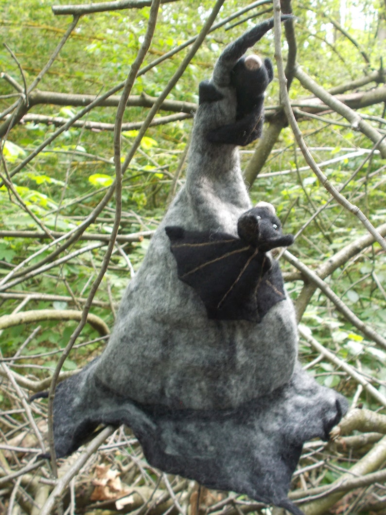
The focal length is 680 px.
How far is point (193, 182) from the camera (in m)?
0.816
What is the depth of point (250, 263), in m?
0.784
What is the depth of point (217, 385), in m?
0.853
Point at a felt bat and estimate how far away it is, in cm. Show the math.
Pixel: (234, 265)
Edges: (177, 269), (276, 262)
Size in the image = sqrt((276 - 177)^2 + (269 - 262)^2) = 99 px
Real size: about 11.5 cm
Distance = focal length * real size / size in the image = 680 * 11.5 / 99 = 79.0 cm
